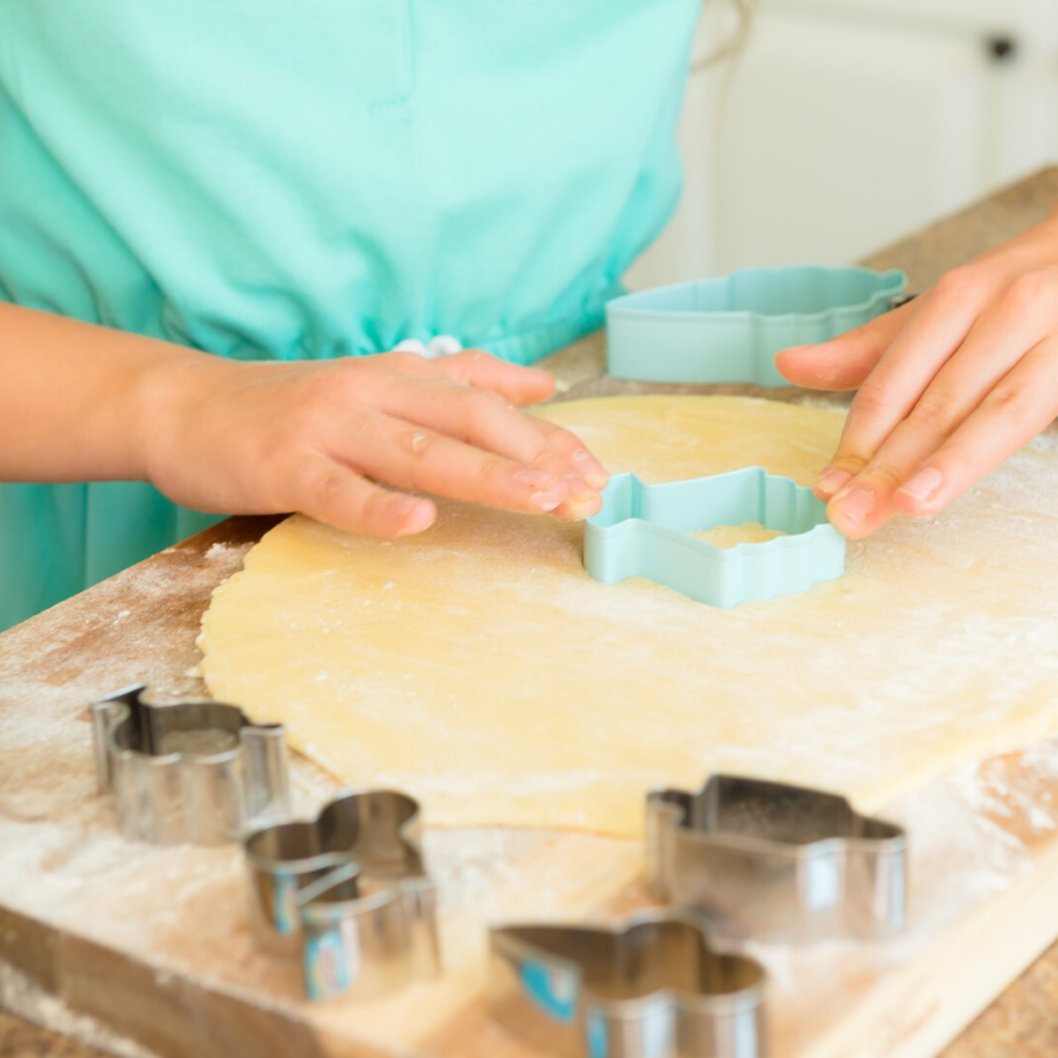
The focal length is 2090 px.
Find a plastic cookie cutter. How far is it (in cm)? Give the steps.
Pixel: (740, 320)
Edges: (606, 348), (904, 287)
Span in the image = √((904 - 606)² + (348 - 287)²) = 304 px
True span ≈ 9.0 cm
Distance from the camera = focal length · true span / span in the image = 2090 · 9.0 / 304 = 61.9 cm
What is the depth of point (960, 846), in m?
0.38
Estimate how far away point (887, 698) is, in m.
0.42
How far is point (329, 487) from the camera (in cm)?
47.9
